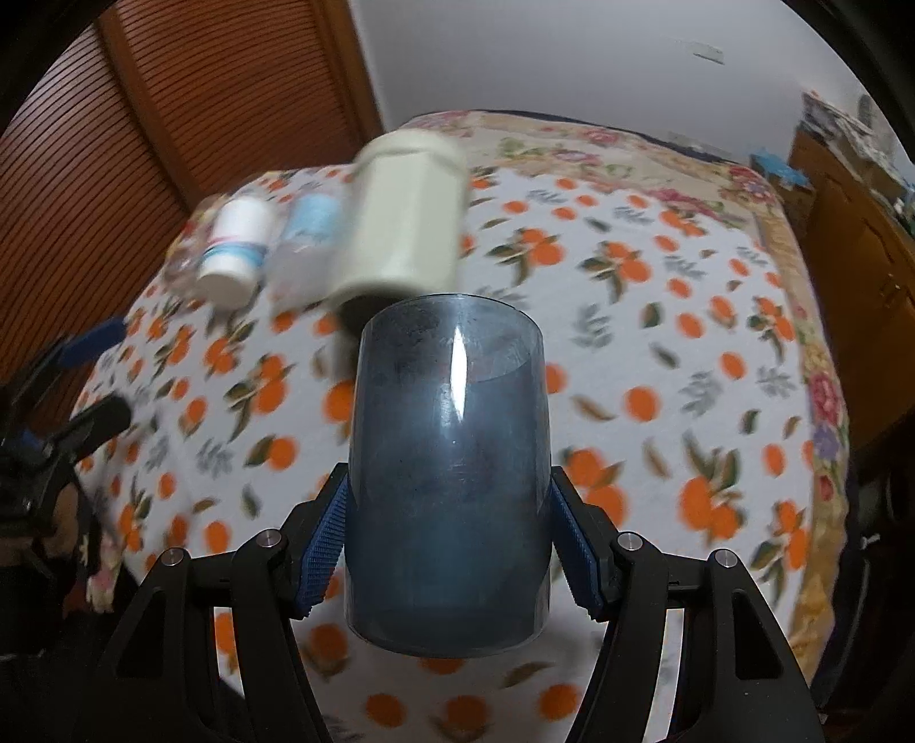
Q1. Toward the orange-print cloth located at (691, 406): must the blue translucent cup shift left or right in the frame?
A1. right

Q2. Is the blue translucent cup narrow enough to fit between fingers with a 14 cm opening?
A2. Yep.

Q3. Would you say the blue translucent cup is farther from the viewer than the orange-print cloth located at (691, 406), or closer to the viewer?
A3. closer

